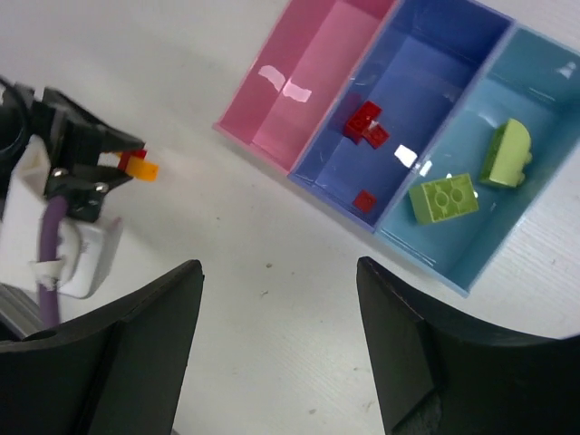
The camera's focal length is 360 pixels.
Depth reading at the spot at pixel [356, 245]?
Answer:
12.8 inches.
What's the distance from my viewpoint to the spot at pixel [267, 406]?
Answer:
13.7 inches.
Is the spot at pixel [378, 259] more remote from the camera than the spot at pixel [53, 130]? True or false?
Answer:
True.
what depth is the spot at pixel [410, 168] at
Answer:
12.2 inches.
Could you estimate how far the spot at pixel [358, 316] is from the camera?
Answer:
12.8 inches.
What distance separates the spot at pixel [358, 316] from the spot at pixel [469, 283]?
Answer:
4.5 inches.
